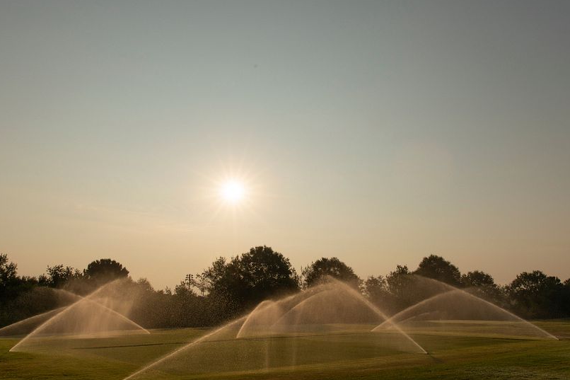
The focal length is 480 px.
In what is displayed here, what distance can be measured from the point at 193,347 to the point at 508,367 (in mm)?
28030

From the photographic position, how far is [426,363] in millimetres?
26861

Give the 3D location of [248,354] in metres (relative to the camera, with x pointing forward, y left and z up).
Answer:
(36.20, 2.72, -12.37)

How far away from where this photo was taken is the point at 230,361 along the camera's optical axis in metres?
32.0

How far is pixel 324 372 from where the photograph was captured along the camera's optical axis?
24.7 meters

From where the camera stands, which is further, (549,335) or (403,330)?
(403,330)

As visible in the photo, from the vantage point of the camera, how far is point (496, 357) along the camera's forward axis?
91.6 ft

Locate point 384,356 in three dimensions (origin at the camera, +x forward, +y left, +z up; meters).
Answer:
(32.70, -6.76, -11.32)

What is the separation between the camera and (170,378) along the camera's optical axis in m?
25.1

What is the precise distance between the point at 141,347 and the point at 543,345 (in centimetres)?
3343

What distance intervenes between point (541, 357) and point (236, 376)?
16.5 m

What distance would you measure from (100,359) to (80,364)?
4.19 m

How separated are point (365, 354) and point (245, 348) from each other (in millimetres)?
11199

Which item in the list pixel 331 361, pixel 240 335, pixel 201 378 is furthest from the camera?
pixel 240 335

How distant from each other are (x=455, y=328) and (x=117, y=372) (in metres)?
52.5

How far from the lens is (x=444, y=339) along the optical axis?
154 ft

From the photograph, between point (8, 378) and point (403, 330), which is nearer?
point (8, 378)

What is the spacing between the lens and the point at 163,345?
4663cm

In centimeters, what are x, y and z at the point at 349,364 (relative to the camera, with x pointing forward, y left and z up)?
(2846, -383, -1034)

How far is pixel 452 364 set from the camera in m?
24.9

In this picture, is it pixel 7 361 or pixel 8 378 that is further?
pixel 7 361

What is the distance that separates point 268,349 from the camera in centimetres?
4006

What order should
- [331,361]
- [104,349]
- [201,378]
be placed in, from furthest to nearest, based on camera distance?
[104,349] > [331,361] > [201,378]
